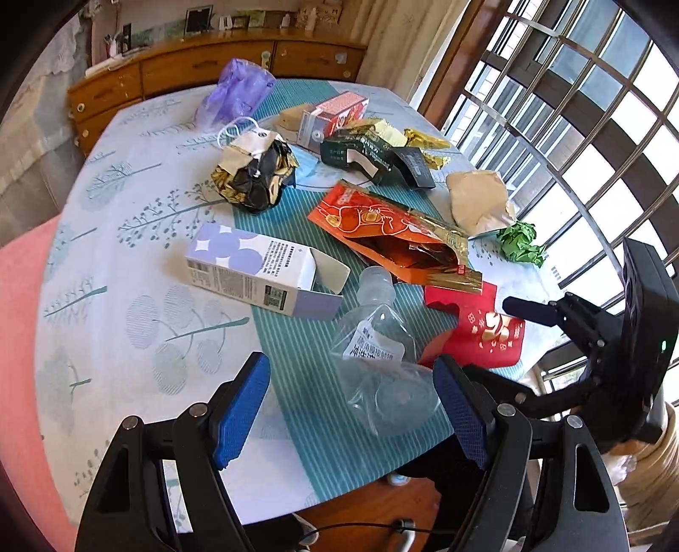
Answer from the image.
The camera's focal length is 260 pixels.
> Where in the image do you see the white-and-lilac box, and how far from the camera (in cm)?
(255,268), 16.3 centimeters
